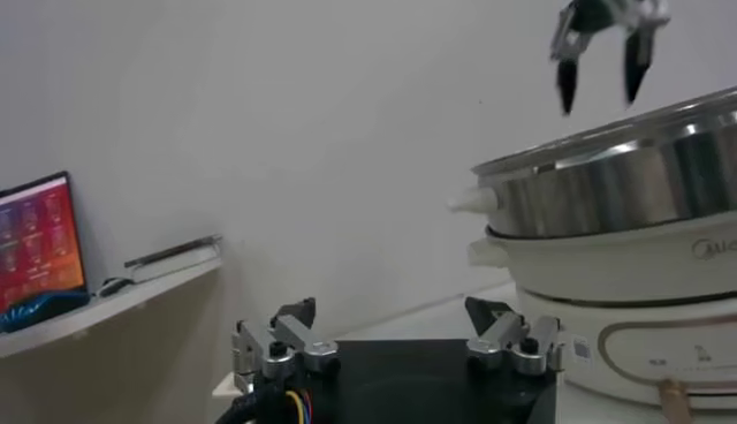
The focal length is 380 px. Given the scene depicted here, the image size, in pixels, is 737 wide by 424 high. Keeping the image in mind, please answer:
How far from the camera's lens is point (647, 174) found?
0.827 feet

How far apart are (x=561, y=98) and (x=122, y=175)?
77.3cm

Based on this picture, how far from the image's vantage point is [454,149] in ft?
2.22

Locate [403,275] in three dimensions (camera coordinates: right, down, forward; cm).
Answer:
(5.8, 11.1, 69.9)

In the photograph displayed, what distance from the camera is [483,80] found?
66.5cm

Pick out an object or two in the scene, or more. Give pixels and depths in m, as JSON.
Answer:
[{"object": "steamer wall", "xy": [622, 196], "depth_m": 0.262}]

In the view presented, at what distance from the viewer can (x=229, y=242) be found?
72.3 centimetres

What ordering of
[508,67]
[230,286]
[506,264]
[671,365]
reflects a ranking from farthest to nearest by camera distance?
[230,286] → [508,67] → [506,264] → [671,365]

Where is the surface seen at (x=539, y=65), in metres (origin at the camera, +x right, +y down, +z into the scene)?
(0.292, -0.262, 0.656)

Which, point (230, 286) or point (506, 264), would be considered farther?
point (230, 286)

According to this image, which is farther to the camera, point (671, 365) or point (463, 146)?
point (463, 146)

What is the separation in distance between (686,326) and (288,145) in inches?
24.23

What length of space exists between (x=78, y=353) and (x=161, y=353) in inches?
7.06

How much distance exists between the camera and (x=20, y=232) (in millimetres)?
760

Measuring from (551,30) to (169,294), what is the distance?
856mm

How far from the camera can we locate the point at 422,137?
0.68 metres

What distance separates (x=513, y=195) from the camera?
1.102ft

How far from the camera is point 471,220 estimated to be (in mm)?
682
